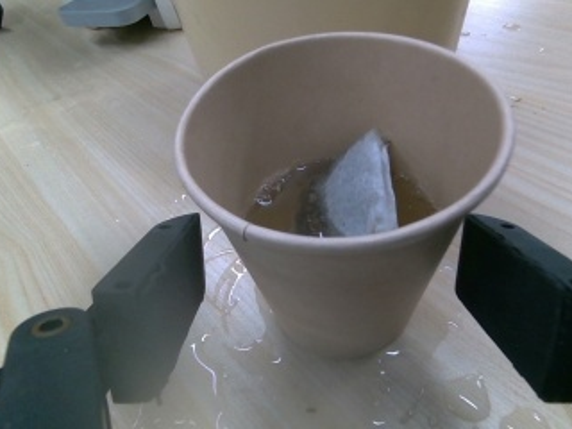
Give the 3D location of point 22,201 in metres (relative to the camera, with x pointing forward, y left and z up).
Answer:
(0.206, 0.138, 0.007)

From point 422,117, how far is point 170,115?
0.174 metres

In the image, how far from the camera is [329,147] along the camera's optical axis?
0.131 m

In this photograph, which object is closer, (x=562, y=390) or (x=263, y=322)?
(x=562, y=390)

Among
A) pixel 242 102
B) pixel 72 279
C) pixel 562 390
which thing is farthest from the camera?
pixel 72 279

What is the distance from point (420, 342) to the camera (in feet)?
0.430

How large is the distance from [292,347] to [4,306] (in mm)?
122

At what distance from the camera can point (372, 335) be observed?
0.360ft

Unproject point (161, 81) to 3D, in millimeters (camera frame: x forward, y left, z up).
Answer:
(270, 85, 92)

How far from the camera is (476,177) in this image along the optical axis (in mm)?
74

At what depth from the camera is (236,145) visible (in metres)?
0.113

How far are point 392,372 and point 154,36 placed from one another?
0.310m

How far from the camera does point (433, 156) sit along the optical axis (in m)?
0.112

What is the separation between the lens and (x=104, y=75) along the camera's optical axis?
0.935 feet

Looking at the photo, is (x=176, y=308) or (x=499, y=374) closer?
(x=176, y=308)

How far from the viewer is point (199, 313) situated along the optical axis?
149mm

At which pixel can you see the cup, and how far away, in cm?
(345, 192), 11.6 cm

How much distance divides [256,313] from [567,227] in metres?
0.129
